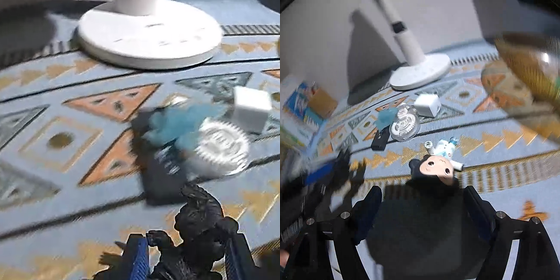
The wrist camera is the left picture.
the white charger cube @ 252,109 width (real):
3 cm
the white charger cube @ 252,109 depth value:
23 cm
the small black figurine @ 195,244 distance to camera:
13 cm
